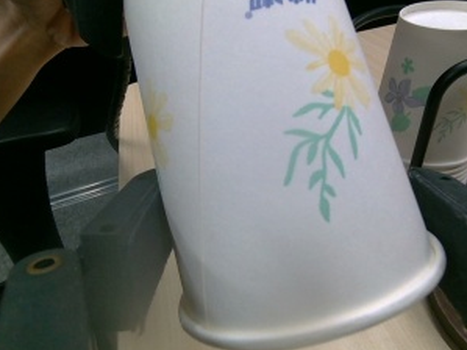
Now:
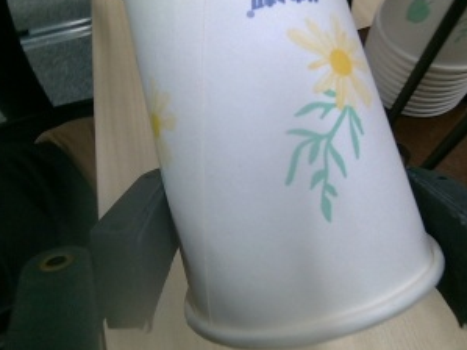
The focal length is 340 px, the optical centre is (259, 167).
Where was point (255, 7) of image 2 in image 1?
moved
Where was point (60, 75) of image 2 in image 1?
[71, 234]
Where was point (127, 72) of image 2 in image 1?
hidden
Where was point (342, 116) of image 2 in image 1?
moved
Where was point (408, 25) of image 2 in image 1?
[394, 135]
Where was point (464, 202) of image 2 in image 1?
on the gripper
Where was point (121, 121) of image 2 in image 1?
hidden
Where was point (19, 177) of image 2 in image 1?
hidden
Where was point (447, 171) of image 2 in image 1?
out of view
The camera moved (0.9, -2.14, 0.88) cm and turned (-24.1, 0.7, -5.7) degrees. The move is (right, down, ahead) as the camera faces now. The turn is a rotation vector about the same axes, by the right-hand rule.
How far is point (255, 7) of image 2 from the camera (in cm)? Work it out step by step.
Match in image 1: it moved, so can't triangulate
Depth: about 5.5 cm
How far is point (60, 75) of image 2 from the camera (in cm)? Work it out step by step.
Match in image 1: (71, 234)
Lens distortion: small
Without the rotation = (71, 234) rotated by (24.1, -0.7, 5.7) degrees = (63, 69)
Parallax in y = 69 - 75 = -6 px, too small to triangulate
Depth: about 118.5 cm
